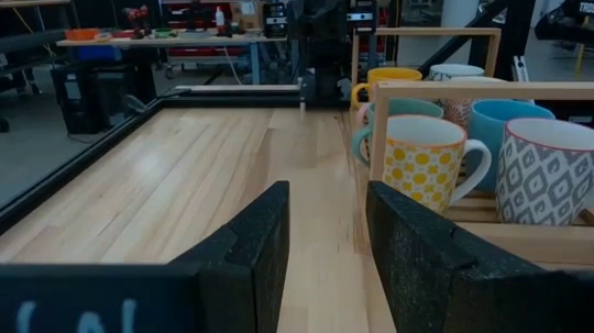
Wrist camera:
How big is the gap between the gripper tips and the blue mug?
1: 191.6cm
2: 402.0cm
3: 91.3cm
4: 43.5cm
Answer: 4: 43.5cm
